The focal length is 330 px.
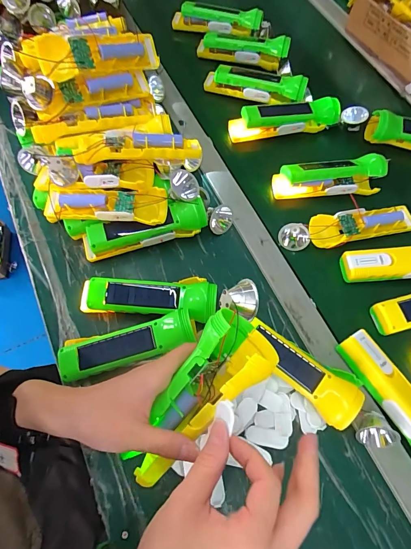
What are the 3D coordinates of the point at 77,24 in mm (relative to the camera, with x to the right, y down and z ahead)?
(-200, -389, 507)

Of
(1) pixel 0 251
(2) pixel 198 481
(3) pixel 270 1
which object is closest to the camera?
(2) pixel 198 481

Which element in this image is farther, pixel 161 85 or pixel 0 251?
pixel 0 251

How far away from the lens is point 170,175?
1.452 ft

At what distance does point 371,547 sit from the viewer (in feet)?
1.138

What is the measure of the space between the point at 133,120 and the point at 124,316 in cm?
27.4

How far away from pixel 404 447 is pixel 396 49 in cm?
69.9

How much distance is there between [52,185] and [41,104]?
11.0 cm

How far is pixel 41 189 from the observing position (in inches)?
17.99

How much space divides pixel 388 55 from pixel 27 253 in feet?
2.519

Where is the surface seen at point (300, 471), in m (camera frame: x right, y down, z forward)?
(0.066, 0.135, 0.224)

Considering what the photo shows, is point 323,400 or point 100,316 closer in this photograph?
point 323,400

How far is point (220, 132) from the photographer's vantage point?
0.583 m

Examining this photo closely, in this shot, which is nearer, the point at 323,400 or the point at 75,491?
the point at 323,400

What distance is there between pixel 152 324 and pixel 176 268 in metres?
0.109

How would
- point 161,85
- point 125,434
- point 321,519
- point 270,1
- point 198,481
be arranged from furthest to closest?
point 270,1 > point 161,85 > point 321,519 > point 125,434 > point 198,481

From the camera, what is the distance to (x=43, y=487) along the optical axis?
0.369 meters

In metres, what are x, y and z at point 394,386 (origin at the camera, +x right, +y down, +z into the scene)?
(0.220, 0.131, 0.379)

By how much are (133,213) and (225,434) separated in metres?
0.287

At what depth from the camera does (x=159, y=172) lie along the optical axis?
0.445 metres

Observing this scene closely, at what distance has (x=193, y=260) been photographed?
0.472 m

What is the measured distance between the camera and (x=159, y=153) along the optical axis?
425 mm

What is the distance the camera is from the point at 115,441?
0.839ft
